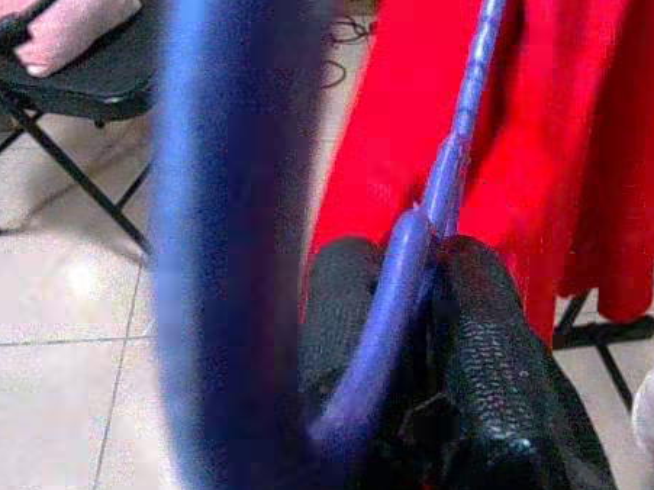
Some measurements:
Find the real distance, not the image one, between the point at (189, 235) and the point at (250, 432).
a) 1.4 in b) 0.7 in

b

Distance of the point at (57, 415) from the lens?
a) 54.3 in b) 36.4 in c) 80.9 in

b

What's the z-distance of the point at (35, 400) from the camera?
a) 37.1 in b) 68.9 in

a

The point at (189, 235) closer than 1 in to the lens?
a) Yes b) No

b

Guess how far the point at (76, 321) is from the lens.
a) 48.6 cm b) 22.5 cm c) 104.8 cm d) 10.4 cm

c

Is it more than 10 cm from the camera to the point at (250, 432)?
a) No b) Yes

a

